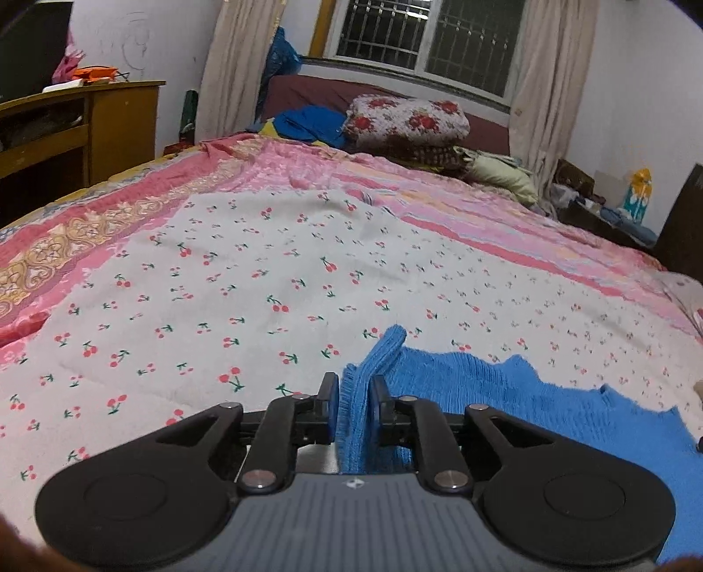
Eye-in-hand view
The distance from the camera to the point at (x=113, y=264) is 10 inches.
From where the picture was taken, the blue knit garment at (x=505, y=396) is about 8 inches away.
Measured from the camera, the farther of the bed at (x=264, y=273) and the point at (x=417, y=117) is the point at (x=417, y=117).
